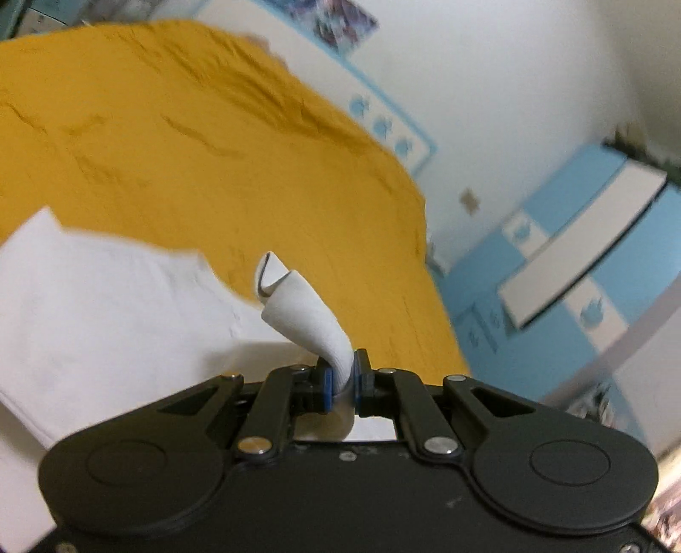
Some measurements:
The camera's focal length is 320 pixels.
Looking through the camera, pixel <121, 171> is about 32cm away.
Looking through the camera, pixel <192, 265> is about 32cm away.
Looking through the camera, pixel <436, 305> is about 95cm away.
